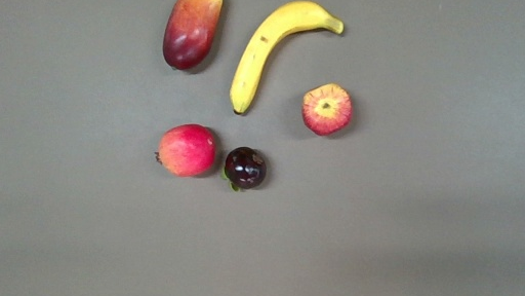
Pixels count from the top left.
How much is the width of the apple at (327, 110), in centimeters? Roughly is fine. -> 7 centimeters
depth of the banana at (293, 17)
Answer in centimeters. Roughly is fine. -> 54 centimeters
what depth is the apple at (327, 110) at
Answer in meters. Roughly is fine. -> 0.52 meters
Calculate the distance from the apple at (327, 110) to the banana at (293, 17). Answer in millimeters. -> 139 millimeters
